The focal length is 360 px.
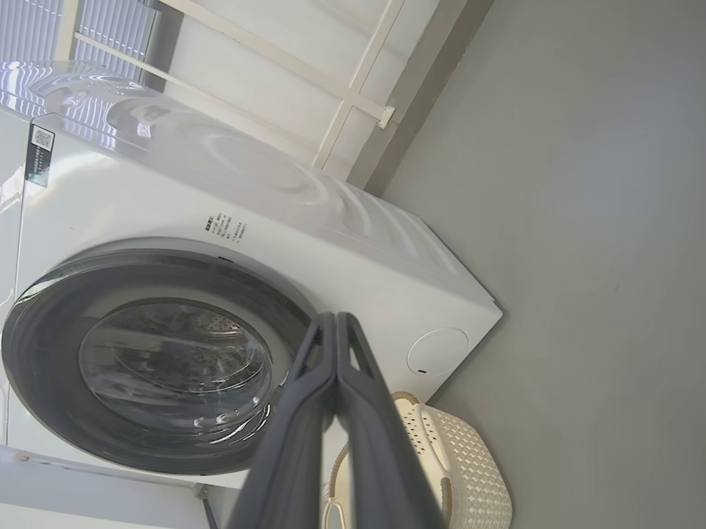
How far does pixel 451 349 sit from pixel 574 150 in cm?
38.1

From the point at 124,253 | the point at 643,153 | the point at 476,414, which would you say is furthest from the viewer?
the point at 476,414

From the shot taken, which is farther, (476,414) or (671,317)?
(476,414)

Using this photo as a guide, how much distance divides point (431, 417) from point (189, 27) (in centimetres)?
117.3

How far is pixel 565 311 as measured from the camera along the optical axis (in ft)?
1.73

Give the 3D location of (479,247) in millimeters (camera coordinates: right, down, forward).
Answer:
(248, -34, 736)

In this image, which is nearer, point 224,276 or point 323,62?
point 224,276

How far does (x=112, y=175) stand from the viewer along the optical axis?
1.220 ft

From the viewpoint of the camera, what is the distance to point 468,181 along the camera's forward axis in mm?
848

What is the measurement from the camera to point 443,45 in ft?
3.61

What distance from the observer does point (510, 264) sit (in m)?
0.65

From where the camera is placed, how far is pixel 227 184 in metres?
0.45

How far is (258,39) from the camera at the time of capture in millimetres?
1030

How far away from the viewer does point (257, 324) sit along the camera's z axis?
46.9 centimetres

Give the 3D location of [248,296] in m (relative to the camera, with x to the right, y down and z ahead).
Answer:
(-0.128, 0.039, 0.434)

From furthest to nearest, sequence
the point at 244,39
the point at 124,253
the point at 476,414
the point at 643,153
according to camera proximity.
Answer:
1. the point at 244,39
2. the point at 476,414
3. the point at 643,153
4. the point at 124,253

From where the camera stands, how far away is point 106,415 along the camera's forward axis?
20.99 inches

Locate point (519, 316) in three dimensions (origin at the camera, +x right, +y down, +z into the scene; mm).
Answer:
(263, 83, 595)

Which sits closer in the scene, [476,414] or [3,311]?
[3,311]

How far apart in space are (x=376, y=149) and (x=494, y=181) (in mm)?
541

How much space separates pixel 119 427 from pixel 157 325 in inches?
7.93

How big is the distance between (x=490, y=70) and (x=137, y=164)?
2.925ft

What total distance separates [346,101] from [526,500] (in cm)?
109.4
